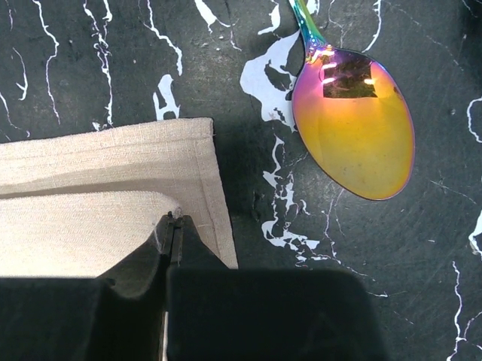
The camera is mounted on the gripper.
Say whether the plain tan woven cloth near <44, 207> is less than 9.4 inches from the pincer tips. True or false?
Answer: true
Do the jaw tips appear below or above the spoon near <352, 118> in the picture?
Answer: below
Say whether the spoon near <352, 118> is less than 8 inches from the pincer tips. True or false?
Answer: true
